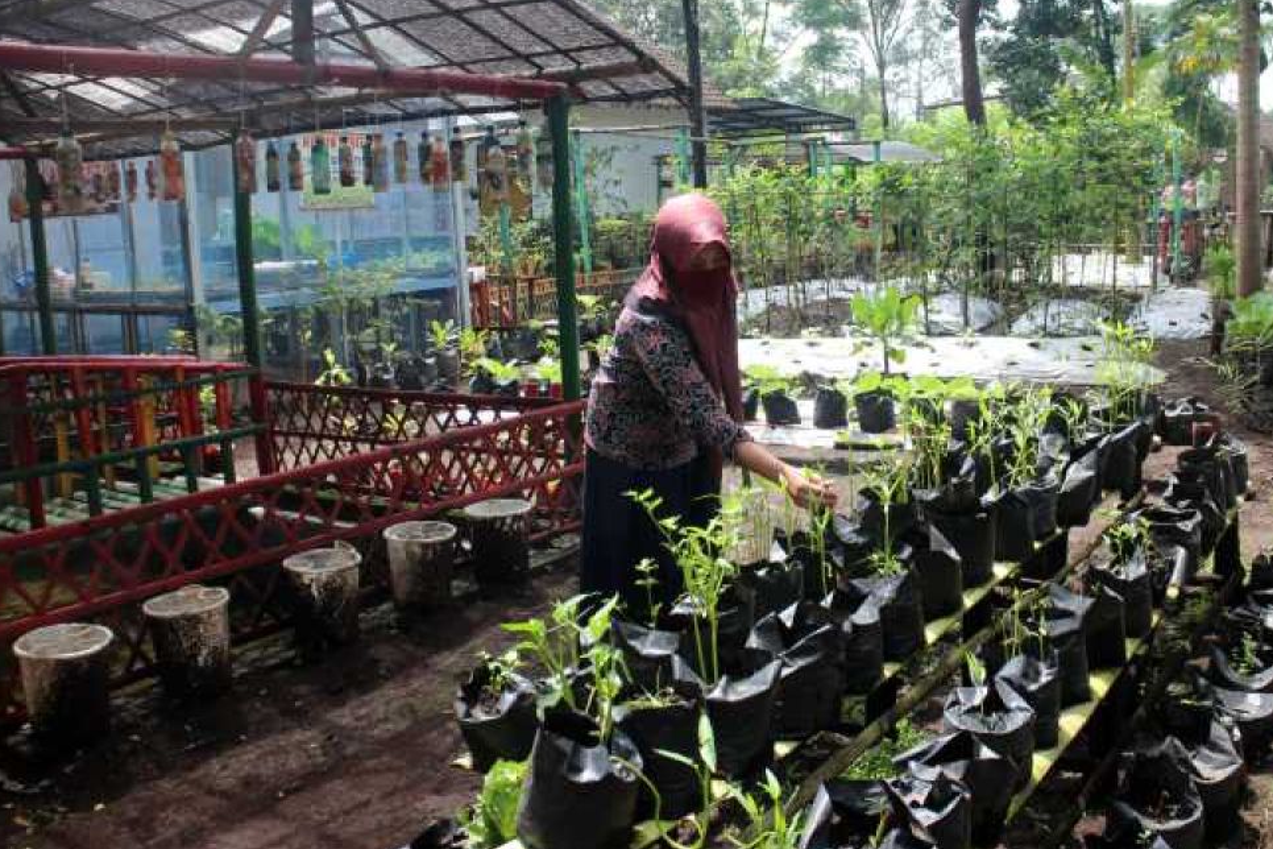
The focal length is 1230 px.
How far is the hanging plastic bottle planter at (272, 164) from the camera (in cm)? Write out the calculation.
Edges: (270, 141), (274, 192)
Actual size: about 26.8 cm
Apparent size = sqrt((274 - 270)^2 + (192 - 141)^2) = 51 px
Depth = focal length * actual size / apparent size = 1230 * 26.8 / 51 = 646.4 cm
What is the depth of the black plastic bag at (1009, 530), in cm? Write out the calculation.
Edges: (1008, 490), (1016, 562)
Actual size: about 28.7 cm
Apparent size = sqrt((1016 - 1008)^2 + (562 - 490)^2) = 72 px
Depth = focal length * actual size / apparent size = 1230 * 28.7 / 72 = 490.3 cm
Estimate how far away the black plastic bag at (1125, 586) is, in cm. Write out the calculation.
Edges: (1138, 552), (1138, 638)
Actual size: about 31.5 cm
Apparent size = 638 - 552 = 86 px
Depth = focal length * actual size / apparent size = 1230 * 31.5 / 86 = 450.5 cm
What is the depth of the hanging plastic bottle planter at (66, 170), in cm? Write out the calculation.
Edges: (66, 135), (69, 215)
Actual size: about 33.6 cm
Apparent size = sqrt((69 - 66)^2 + (215 - 135)^2) = 80 px
Depth = focal length * actual size / apparent size = 1230 * 33.6 / 80 = 516.6 cm
